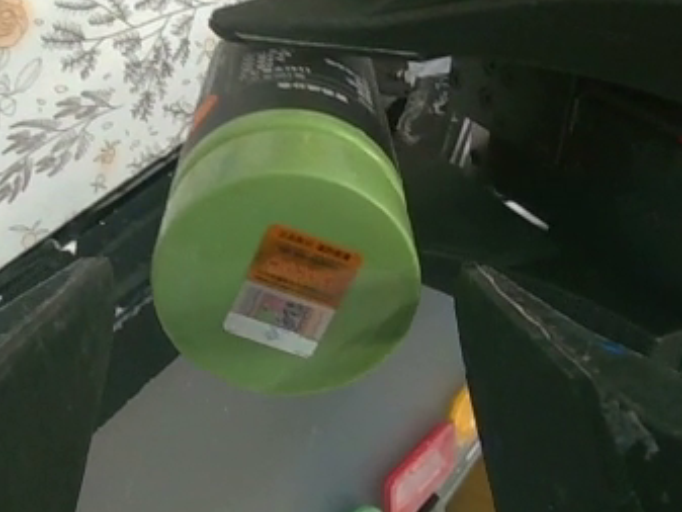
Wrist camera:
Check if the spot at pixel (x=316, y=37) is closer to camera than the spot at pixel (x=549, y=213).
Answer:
yes
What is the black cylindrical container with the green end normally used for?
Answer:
Holding or storing things
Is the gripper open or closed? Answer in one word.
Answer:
Open
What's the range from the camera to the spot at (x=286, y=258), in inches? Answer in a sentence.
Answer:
The range from the camera to the spot at (x=286, y=258) is 5.7 in.
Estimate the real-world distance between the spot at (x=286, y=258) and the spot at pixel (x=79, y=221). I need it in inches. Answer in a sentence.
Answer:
The segment joining the spot at (x=286, y=258) and the spot at pixel (x=79, y=221) has a length of 12.8 in.
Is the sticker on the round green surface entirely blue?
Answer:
No, the sticker is orange and whitish.
